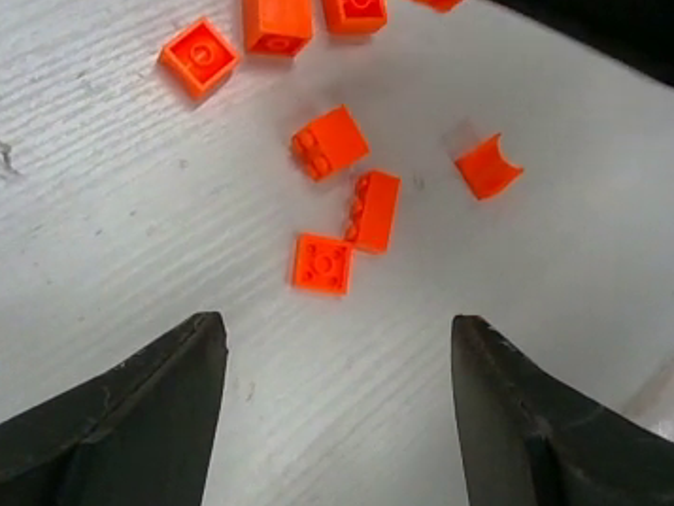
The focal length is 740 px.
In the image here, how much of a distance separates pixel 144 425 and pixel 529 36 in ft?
0.702

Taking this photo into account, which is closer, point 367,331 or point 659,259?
point 367,331

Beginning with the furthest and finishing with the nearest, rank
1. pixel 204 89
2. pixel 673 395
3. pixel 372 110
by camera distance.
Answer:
pixel 673 395
pixel 372 110
pixel 204 89

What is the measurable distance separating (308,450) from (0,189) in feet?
0.351

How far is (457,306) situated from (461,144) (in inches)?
2.13

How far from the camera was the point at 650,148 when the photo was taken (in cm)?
27.7

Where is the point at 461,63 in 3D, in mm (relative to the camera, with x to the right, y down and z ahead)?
(42, -64, 249)

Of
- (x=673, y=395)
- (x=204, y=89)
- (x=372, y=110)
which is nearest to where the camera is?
(x=204, y=89)

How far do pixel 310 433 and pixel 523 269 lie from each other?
0.092 metres

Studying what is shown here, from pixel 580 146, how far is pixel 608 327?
0.066 meters

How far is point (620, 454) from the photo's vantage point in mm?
78

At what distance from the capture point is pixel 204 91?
8.09 inches

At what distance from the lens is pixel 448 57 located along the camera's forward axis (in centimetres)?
24.7

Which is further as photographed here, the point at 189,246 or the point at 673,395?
the point at 673,395

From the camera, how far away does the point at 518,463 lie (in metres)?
0.091

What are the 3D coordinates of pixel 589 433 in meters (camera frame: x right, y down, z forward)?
(0.030, 0.021, 0.085)

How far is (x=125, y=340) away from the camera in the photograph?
0.642 feet

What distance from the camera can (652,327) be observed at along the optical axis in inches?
10.43

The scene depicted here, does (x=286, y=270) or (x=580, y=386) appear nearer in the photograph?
(x=286, y=270)

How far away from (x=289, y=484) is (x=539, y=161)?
13.7 cm

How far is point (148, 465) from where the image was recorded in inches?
3.92

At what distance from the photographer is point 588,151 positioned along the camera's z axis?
10.43 inches

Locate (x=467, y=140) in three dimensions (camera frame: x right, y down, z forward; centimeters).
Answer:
(4.4, -3.8, 24.5)
